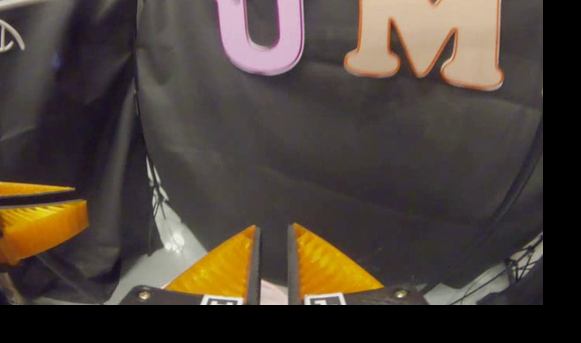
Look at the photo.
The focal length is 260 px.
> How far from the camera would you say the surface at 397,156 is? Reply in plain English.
Looks like 50.1 centimeters.
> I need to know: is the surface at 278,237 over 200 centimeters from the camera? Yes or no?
No
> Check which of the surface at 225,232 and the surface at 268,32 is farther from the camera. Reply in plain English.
It would be the surface at 225,232.
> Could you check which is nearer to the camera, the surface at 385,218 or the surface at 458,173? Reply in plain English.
That's the surface at 458,173.
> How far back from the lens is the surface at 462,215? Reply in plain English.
Estimated at 46.3 centimeters.
